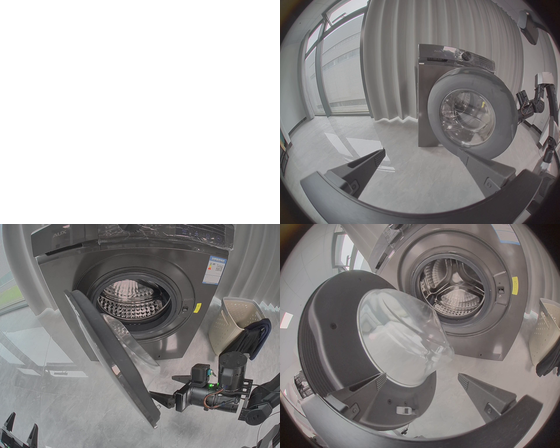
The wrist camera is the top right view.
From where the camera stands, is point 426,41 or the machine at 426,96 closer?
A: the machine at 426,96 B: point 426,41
A
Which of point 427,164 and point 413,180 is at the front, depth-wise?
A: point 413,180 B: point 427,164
A
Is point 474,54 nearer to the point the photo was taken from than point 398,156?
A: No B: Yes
B
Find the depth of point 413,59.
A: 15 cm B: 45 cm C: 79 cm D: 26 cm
C
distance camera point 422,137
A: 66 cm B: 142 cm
A
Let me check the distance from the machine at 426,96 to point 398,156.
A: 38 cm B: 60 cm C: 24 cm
B
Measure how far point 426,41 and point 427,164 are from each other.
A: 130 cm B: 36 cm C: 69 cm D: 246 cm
A
